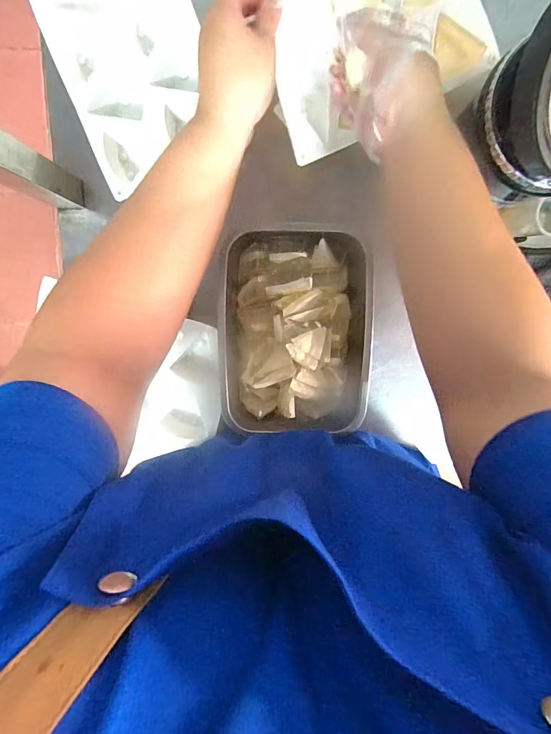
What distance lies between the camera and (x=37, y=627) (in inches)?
5.33

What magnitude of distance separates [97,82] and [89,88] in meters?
0.013

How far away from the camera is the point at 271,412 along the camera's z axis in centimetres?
43.7

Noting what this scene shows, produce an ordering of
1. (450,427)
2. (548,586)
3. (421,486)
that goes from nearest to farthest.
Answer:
1. (548,586)
2. (421,486)
3. (450,427)

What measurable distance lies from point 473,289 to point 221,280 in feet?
0.729

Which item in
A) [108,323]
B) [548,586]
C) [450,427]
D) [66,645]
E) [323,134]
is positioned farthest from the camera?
[323,134]

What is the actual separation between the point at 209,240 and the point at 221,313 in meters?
0.093

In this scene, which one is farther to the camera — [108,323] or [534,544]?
[108,323]

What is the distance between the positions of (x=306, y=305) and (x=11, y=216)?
1.391m

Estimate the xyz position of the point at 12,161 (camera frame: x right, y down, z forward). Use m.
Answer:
(-0.218, -0.170, 0.318)

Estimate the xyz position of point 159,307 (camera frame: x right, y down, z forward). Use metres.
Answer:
(-0.084, -0.043, 0.276)

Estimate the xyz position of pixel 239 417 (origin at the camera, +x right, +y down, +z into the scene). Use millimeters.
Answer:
(-39, 55, 418)

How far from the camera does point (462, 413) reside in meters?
0.286

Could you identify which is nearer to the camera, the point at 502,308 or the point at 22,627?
the point at 22,627

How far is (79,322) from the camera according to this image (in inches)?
9.71

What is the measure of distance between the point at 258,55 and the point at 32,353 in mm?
264

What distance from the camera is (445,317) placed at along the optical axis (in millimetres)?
292

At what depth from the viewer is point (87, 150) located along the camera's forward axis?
1.303 ft

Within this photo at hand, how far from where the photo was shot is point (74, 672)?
0.411ft

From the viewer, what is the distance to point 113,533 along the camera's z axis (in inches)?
7.09

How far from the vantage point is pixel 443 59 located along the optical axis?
1.242 ft

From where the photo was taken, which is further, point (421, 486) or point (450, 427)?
point (450, 427)

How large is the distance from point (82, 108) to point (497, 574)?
49.9 cm
